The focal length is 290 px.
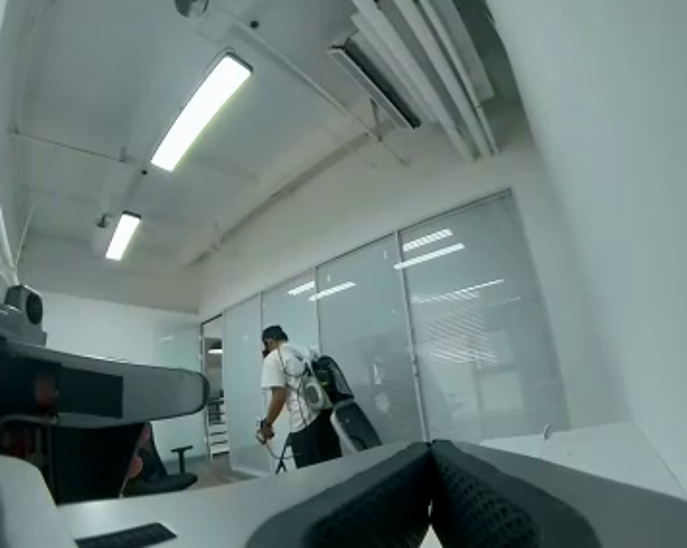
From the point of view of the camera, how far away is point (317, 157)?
121.60 inches

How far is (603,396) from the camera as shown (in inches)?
47.91

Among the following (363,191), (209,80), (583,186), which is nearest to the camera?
(583,186)

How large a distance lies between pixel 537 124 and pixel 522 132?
2.813 ft

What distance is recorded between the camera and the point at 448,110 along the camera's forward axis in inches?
73.54

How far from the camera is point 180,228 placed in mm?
4438

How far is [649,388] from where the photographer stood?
1.469 feet

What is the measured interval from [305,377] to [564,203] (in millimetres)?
2033

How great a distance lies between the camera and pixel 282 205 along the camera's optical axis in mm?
4085

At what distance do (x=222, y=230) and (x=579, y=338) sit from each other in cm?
440.4

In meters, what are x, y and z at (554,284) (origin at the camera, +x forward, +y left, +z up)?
(1.598, -1.391, -0.053)

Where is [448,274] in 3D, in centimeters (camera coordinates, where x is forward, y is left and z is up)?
(220.6, -82.4, -0.1)

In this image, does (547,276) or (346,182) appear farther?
(346,182)

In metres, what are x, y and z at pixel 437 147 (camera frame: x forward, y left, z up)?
(2.553, -0.825, 1.214)

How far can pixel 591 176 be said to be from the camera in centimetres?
61.9

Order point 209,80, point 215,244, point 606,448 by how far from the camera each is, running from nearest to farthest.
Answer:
point 606,448, point 209,80, point 215,244

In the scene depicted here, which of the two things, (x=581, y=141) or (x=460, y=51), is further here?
(x=460, y=51)

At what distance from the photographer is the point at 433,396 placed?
2072mm

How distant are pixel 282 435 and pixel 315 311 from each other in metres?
1.52

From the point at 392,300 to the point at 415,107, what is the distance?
5.179 ft

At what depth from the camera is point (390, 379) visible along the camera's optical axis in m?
2.37

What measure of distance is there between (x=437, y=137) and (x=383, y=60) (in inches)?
44.79

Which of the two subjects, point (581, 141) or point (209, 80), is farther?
point (209, 80)
